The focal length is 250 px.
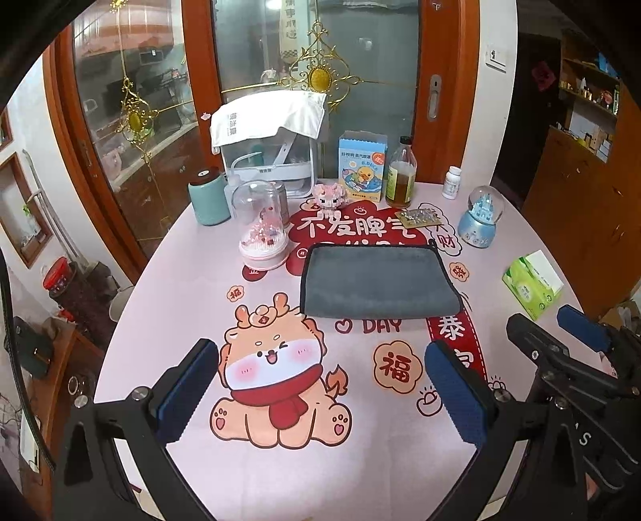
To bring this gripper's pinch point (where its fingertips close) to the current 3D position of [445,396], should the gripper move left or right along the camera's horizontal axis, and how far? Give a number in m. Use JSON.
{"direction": "right", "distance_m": 0.056}

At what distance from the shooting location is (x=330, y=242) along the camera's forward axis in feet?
1.814

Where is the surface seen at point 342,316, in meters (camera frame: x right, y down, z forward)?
(0.039, 0.075, 0.406)

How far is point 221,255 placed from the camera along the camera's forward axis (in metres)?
0.538

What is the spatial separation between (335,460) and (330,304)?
0.249 metres

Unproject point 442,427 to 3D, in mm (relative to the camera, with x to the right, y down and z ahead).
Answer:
(183, 231, 278)

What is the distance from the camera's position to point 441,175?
743 mm

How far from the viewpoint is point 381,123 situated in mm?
666

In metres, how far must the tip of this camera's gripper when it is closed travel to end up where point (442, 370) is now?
0.067

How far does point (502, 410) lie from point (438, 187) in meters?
0.834

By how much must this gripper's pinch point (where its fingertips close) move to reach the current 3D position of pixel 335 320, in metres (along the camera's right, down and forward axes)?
(0.028, 0.049, 0.286)

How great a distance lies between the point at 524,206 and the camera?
1.727 m

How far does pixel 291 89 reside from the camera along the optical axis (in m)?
0.578

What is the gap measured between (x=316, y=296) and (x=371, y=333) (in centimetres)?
11.2

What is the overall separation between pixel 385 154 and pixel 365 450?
0.628m

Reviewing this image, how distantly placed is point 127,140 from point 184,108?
1.037 feet

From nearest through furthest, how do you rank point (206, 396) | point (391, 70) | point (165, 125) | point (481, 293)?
point (206, 396)
point (481, 293)
point (391, 70)
point (165, 125)

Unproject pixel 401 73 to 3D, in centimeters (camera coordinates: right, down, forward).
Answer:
(24.6, -59.1, 52.6)

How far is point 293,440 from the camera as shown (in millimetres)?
284

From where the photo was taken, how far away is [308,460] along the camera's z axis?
0.263m

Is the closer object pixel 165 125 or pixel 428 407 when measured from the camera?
pixel 428 407

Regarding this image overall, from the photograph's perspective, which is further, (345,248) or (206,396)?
(345,248)

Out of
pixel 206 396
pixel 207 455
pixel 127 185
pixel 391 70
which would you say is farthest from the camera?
pixel 127 185

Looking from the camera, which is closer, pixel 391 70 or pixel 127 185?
pixel 391 70

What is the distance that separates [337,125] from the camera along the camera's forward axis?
2.234ft

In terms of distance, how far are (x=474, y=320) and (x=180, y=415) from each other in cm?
48.2

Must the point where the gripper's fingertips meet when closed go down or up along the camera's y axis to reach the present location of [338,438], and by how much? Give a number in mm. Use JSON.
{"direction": "down", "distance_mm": 196}
